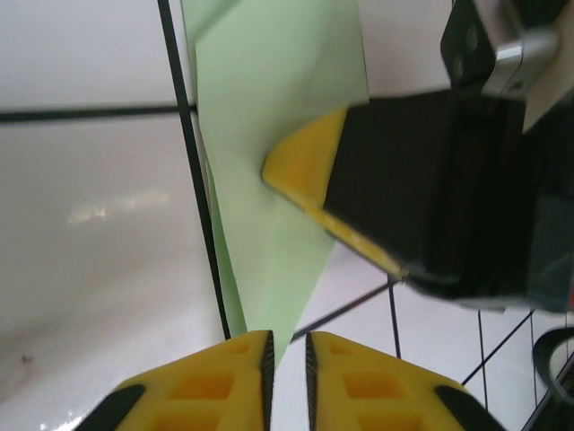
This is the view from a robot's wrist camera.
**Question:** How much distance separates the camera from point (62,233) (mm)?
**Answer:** 103 millimeters

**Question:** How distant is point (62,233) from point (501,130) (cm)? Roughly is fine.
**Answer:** 14 centimeters

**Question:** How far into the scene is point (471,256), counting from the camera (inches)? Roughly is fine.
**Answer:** 4 inches

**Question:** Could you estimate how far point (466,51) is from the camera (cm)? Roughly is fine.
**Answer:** 15 centimeters

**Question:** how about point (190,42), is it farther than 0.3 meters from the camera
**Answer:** No

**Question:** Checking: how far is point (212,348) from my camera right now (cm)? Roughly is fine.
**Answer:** 8 centimeters

